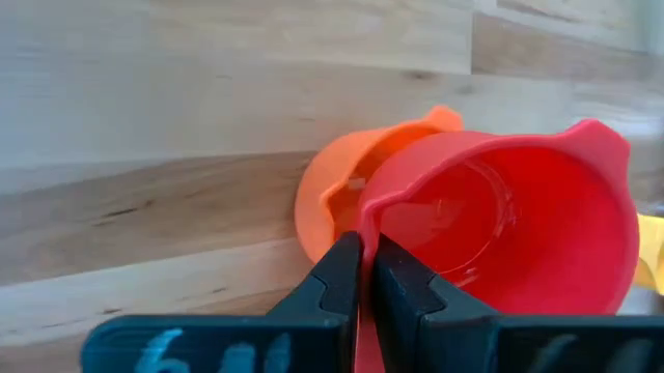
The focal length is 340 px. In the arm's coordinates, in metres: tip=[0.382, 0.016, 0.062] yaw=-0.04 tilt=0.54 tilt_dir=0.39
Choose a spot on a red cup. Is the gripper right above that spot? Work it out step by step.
Red cup: pixel (498, 224)
Spot straight below the gripper: (300, 217)
Gap right in the picture ≈ 0.065 m
Gap up in the picture ≈ 0.002 m
Picture right, in the arm's axes = (cos(yaw), sin(yaw)) = (cos(-0.04), sin(-0.04)) = (0.999, -0.040)
Picture up, in the arm's axes = (-sin(yaw), cos(yaw)) = (0.040, 0.999)
Move = gap right × picture right + gap up × picture up = 0.065 × (0.999, -0.040) + 0.002 × (0.040, 0.999) = (0.065, -0.001) m
Goal = tip + move = (0.382, 0.016) + (0.065, -0.001) = (0.447, 0.015) m
Length of the move = √(0.065² + (-0.001)²) = 0.065 m
Lined up (within 0.02 m)? 0.065 ≥ 0.02, so no
